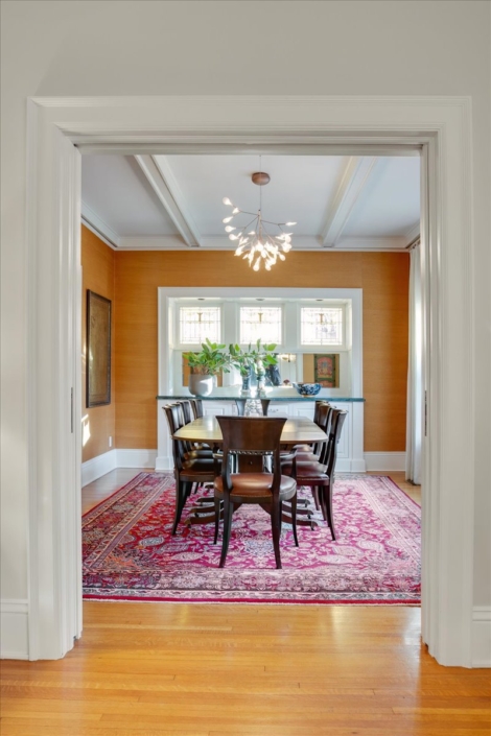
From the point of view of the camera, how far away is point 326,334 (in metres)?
6.17

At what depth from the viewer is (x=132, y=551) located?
2.99 metres

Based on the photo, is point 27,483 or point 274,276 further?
point 274,276

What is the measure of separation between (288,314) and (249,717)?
4955 mm

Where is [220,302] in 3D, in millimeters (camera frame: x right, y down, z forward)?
(-328, -881, 6160)

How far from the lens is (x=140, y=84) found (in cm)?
188

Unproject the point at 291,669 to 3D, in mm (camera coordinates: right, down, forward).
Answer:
(179, 1164, 1774)

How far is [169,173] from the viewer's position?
12.4ft

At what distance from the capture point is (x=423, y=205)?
1.99 metres

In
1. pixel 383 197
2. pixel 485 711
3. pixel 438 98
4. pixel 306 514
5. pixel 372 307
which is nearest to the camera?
pixel 485 711

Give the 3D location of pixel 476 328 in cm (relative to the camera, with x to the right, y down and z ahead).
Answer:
(92, -16, 183)

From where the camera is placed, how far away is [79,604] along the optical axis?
1989 mm

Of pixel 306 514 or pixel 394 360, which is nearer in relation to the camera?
pixel 306 514

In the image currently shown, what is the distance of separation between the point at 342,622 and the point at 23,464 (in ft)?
5.20

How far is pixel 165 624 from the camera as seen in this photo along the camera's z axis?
2107 mm

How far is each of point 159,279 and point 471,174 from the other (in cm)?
448

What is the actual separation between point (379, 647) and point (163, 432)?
161 inches

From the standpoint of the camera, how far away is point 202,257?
5820 mm

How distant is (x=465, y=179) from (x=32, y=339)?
1842 millimetres

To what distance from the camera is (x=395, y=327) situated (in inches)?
227

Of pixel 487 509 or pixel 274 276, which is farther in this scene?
pixel 274 276

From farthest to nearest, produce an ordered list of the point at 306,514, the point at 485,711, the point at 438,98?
the point at 306,514 > the point at 438,98 > the point at 485,711

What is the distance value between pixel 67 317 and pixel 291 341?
4.37m
